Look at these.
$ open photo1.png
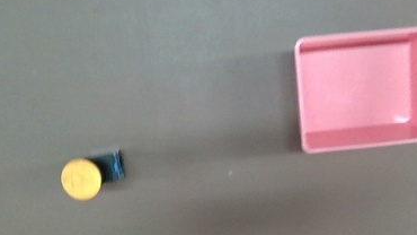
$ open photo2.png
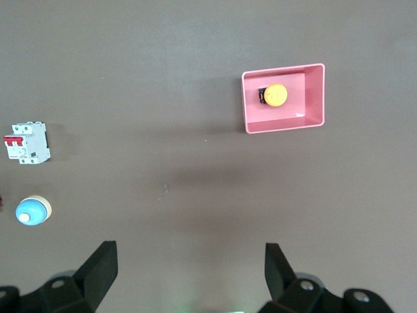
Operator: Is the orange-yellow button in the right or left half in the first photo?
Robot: Left.
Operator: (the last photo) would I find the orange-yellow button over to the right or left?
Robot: Right.
